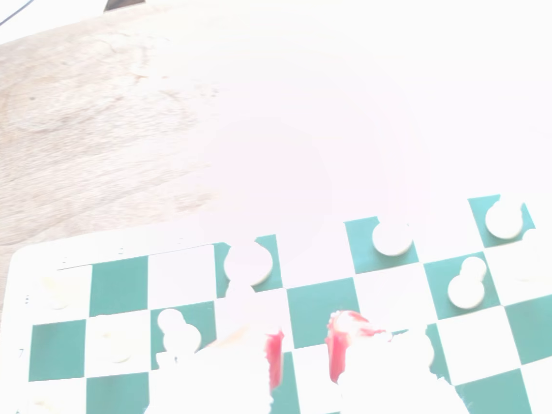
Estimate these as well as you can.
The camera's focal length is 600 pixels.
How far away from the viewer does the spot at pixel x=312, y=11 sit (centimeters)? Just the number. 47.9
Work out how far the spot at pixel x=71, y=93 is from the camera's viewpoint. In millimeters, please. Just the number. 451
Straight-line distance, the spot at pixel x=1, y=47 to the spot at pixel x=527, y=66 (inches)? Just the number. 19.0
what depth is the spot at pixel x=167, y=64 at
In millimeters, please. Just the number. 455
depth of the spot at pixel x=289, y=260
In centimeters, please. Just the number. 32.7
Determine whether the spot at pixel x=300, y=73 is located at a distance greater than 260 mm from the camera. yep
